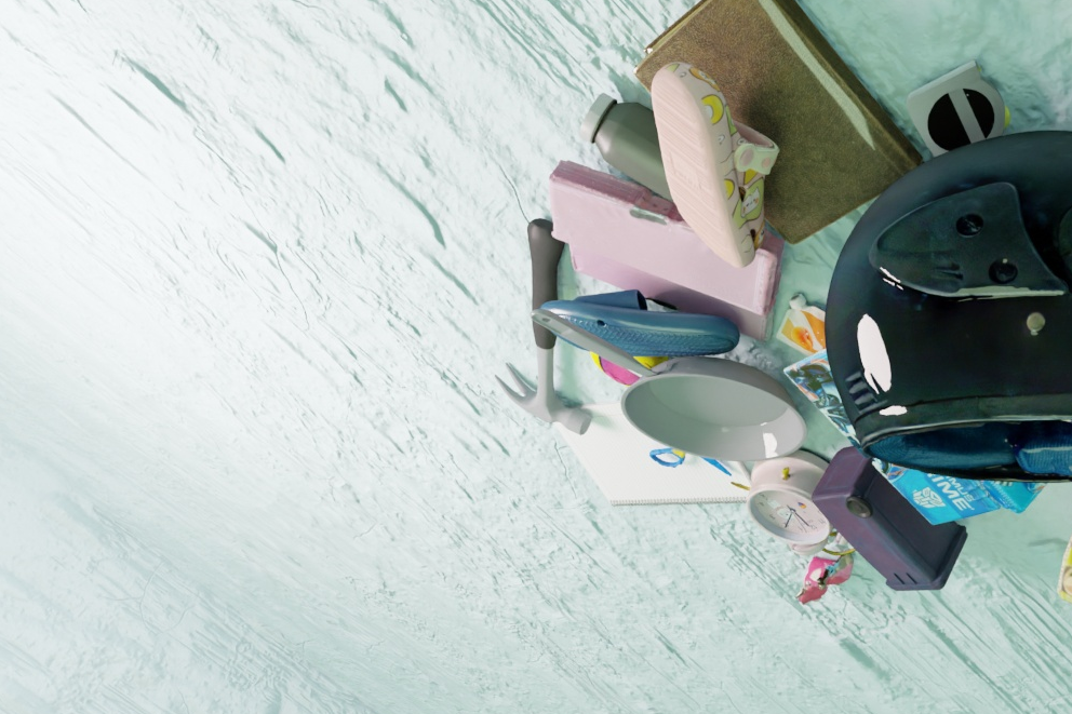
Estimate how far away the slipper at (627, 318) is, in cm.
101.2
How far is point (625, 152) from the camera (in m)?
0.85
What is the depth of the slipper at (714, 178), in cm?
79.4
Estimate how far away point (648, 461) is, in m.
1.24
